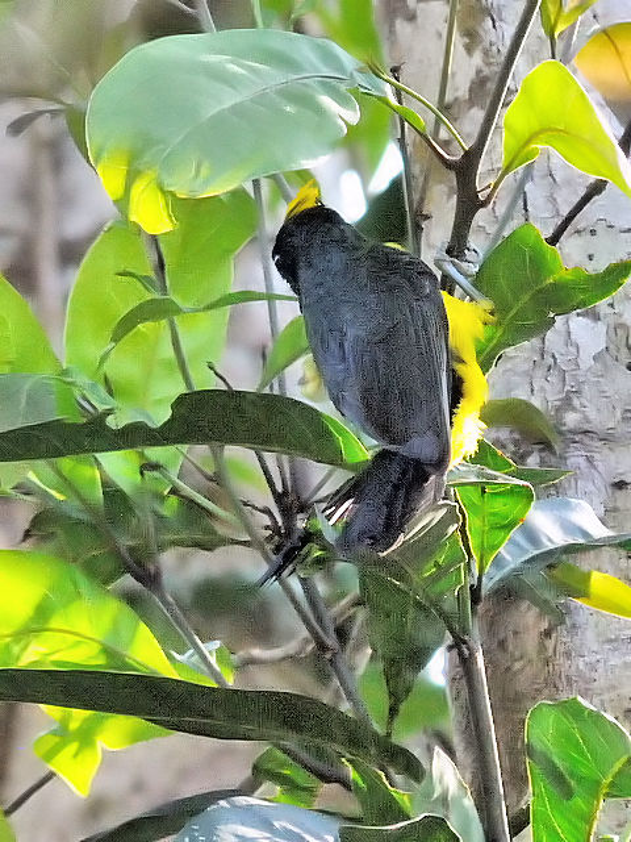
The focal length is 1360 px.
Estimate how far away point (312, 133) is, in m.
0.472
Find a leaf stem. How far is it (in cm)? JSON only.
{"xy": [422, 103], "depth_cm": 56.4}
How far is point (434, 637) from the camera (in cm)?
60.3
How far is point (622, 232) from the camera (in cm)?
72.6
